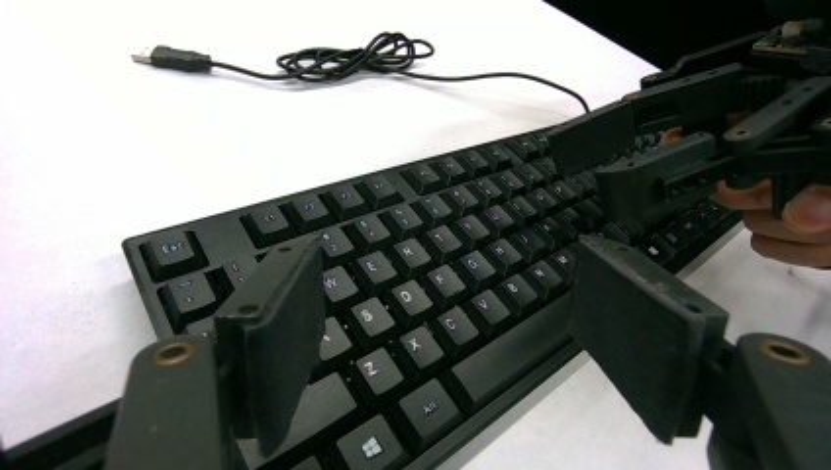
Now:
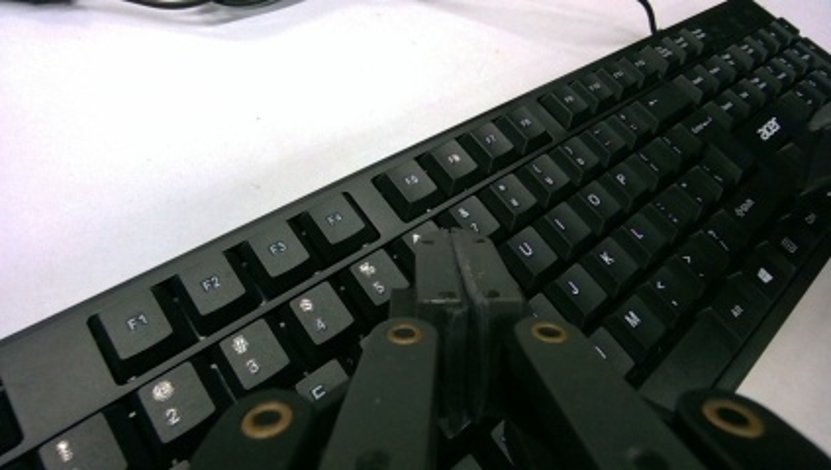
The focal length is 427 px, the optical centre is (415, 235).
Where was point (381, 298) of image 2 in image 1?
[406, 227]
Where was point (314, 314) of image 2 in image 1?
[368, 228]
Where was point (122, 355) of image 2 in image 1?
[263, 232]
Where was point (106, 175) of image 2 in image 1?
[231, 163]
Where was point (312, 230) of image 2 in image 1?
[365, 190]
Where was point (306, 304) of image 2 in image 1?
[363, 223]
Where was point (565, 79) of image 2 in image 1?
[524, 135]
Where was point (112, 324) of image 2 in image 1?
[257, 217]
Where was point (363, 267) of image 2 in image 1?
[397, 211]
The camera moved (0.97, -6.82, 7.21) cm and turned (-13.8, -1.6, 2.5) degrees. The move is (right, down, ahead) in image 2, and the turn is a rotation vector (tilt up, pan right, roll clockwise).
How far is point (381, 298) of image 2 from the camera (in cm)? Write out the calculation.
Match in image 1: (406, 227)
Lens distortion: small
With the camera's turn undone = (406, 227) rotated by (13.8, 1.6, -2.5) degrees = (415, 122)
Disparity in y = 122 − 298 = -176 px
Pixels from centre = 122 − 235 = -113 px
Depth = (focal length × move down − pixels from centre × move ahead) ÷ disparity = (427 × (-6.82) − (-113) × 7.21) ÷ (-176) = (-2912.14 − (-814.73)) ÷ (-176) = -2097.41 ÷ (-176) = 11.9 cm
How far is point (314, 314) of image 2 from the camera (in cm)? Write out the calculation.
Match in image 1: (368, 228)
Lens distortion: small
With the camera's turn undone = (368, 228) rotated by (13.8, 1.6, -2.5) degrees = (376, 125)
Disparity in y = 125 − 314 = -189 px
Pixels from centre = 125 − 235 = -110 px
Depth = (focal length × move down − pixels from centre × move ahead) ÷ disparity = (427 × (-6.82) − (-110) × 7.21) ÷ (-189) = (-2912.14 − (-793.1)) ÷ (-189) = -2119.04 ÷ (-189) = 11.2 cm
